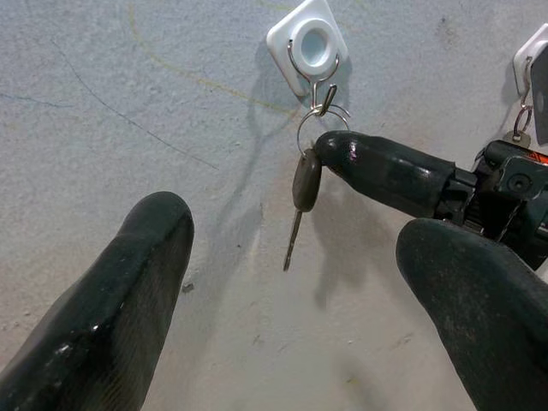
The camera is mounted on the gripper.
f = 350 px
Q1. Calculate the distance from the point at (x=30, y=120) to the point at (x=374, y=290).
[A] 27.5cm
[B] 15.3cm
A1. A

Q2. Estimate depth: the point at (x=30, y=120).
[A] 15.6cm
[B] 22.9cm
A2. A

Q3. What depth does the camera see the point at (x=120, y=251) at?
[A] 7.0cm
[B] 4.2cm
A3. A

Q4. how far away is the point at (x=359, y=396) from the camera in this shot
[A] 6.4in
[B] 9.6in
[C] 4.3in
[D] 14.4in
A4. D

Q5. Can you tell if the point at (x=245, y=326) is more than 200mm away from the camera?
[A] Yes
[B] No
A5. A

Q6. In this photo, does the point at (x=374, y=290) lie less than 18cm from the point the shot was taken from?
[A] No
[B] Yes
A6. A

